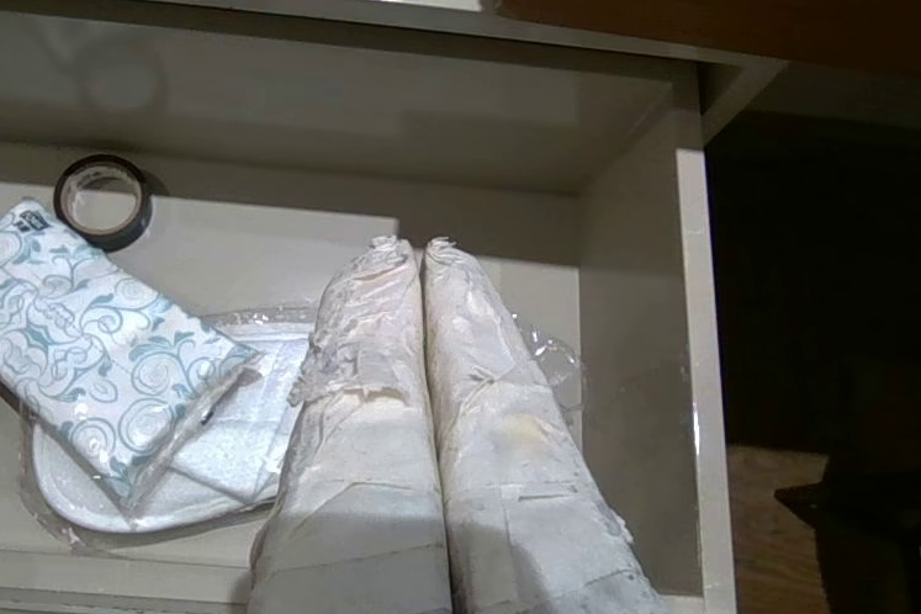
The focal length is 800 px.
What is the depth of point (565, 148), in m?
0.49
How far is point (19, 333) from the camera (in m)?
0.45
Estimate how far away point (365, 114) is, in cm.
46.7
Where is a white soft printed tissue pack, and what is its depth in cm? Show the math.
Location: (116, 368)
Edges: (22, 403), (138, 281)
Apparent size = √((138 − 22)² + (403 − 281)²) = 168 px
Physical size ≈ 9.3 cm
Depth = focal length × physical size / apparent size = 800 × 9.3 / 168 = 44.3 cm
